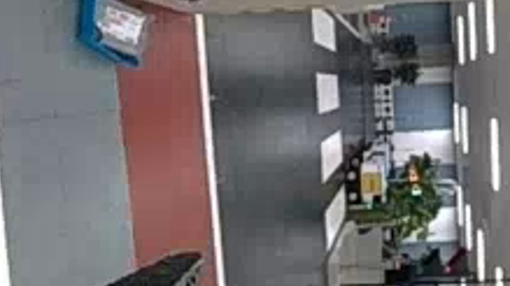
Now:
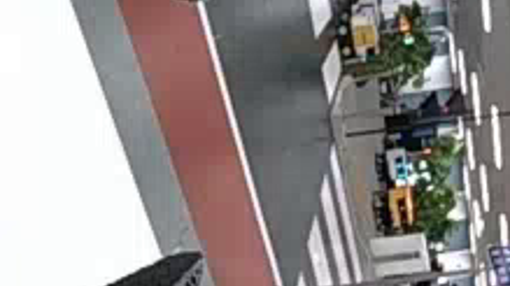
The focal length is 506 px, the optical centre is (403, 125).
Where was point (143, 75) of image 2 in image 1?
[132, 220]
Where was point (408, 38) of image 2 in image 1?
[416, 189]
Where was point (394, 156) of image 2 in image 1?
out of view
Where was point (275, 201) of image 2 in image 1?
out of view
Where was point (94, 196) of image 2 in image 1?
out of view
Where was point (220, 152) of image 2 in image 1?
out of view
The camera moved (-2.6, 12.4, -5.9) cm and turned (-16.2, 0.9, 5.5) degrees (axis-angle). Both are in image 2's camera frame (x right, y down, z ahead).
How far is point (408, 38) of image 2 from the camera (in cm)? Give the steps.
Same point in image 1: (416, 189)
Lens distortion: small
Without the rotation = (416, 189) rotated by (16.2, -0.9, -5.5) degrees = (407, 44)
Shift in y = 44 - 38 = 6 px, too small to triangulate
Depth by eye ≈ 950.6 cm
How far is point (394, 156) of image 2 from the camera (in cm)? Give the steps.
Same point in image 1: out of view, so can't triangulate
Depth by eye ≈ 1119.0 cm
